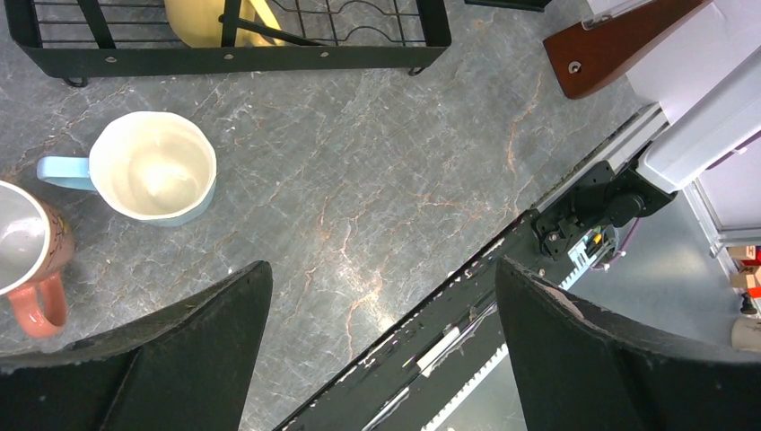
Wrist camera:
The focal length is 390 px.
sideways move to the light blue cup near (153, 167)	9 inches left
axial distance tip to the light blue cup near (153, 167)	8 inches
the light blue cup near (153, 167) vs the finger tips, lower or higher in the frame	higher
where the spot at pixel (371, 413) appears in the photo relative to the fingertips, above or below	below
